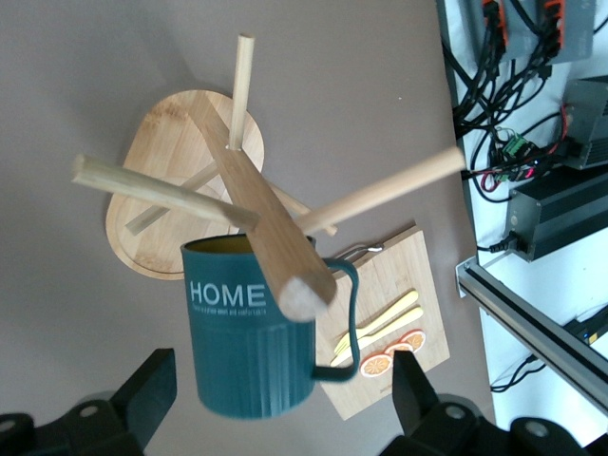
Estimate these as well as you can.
Input: If the cutting board at (393, 271) were pushed to the cup at (256, 370), would it move closer to the viewer or farther from the viewer?
Output: closer
Input: The cutting board at (393, 271) stays put; if you carried the cup at (256, 370) there, would you move it right or left across the image?
Output: right
Input: If I jog the gripper right, will it be heading away from the small handle at (324, 372)? Yes or no?
Output: no
